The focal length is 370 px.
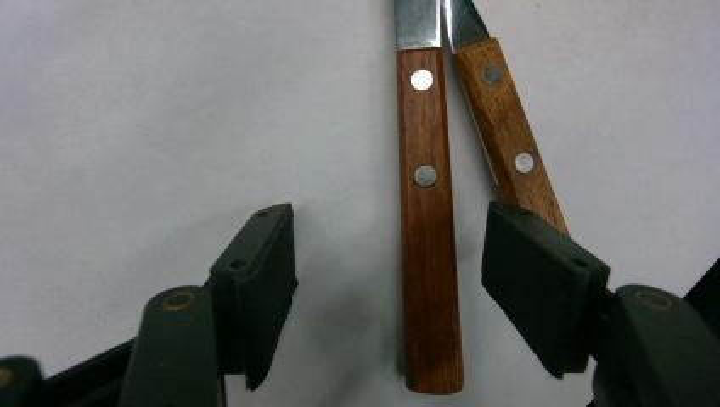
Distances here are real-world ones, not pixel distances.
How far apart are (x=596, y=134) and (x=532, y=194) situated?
0.124 ft

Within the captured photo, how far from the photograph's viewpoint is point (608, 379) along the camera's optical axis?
62mm

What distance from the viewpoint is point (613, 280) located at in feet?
0.402

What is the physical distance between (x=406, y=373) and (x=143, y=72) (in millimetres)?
118

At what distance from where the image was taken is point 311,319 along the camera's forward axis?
0.363ft

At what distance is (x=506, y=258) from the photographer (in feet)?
0.277

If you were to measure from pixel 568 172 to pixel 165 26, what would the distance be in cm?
13.4

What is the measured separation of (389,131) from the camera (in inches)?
4.54

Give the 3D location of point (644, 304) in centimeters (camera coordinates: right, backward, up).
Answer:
(4.8, -6.1, -1.7)

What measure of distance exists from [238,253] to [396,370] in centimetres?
6.9

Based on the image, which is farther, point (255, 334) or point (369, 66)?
point (369, 66)

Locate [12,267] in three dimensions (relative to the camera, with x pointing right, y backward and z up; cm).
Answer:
(-9.6, -10.2, -1.8)

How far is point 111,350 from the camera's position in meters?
0.061

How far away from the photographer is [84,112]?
0.105 m

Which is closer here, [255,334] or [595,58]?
[255,334]

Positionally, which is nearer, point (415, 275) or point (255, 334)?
point (255, 334)

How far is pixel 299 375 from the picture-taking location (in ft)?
0.360
